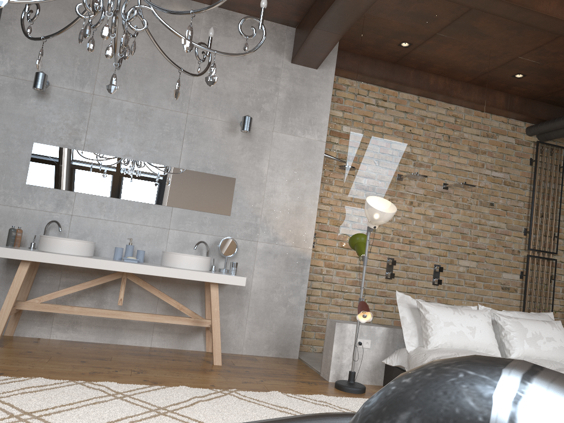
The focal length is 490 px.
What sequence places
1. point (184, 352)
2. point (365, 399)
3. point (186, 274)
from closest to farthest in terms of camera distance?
point (365, 399) < point (186, 274) < point (184, 352)

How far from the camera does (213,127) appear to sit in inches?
189

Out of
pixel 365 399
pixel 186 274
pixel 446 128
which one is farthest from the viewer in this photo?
pixel 446 128

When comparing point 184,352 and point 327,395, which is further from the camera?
point 184,352

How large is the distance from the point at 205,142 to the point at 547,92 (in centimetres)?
361

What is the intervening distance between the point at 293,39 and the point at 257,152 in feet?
4.17

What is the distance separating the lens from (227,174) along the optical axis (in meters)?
4.80

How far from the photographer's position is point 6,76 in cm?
432

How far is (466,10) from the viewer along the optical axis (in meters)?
4.34

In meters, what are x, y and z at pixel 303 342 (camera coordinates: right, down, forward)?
(0.24, 1.43, 5.35)

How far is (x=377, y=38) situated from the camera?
464 cm

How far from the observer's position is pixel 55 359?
3635 millimetres

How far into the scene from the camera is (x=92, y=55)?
453 cm

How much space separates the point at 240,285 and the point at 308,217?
1.16 meters

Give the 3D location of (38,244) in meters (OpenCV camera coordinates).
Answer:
(-2.00, 0.27, 4.02)

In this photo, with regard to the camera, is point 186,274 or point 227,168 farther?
point 227,168

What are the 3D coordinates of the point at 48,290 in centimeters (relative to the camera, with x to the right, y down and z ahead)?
(-206, 70, 431)

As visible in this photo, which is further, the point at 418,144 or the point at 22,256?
the point at 418,144

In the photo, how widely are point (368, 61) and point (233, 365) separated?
3.02 metres

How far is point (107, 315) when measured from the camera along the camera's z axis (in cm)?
417

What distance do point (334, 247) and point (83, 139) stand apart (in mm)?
2831

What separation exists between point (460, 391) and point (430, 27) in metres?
4.91

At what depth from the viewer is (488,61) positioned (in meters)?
4.97
